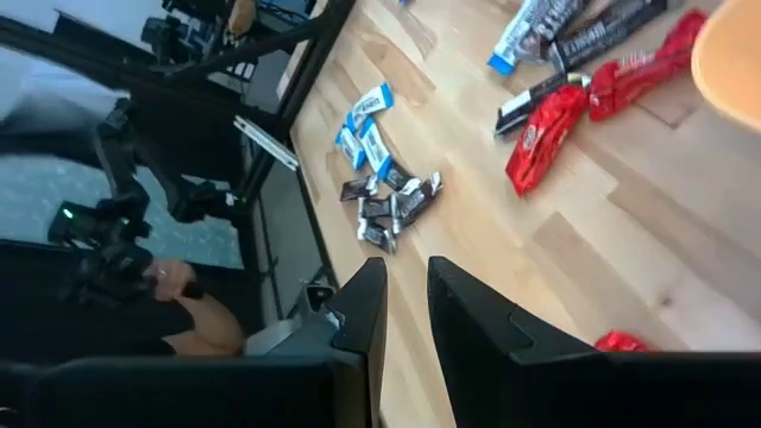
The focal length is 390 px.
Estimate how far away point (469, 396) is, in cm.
7.5
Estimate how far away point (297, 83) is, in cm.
59.5
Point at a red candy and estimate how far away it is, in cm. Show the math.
Pixel: (553, 119)
Opposite edges: (513, 183), (574, 85)
Apparent size = √((574 - 513)² + (183 - 85)²) = 115 px
Actual size ≈ 7.8 cm
Distance = focal length · actual size / apparent size = 390 · 7.8 / 115 = 26.5 cm
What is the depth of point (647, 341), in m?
0.214
